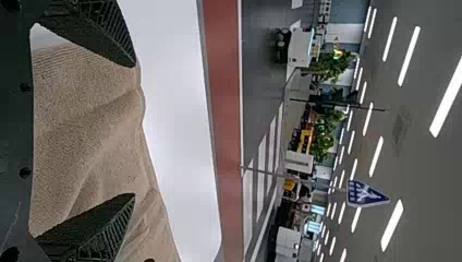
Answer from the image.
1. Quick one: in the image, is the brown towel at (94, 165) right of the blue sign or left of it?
left
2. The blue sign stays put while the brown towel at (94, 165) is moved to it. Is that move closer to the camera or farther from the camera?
farther
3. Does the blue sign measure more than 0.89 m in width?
nope
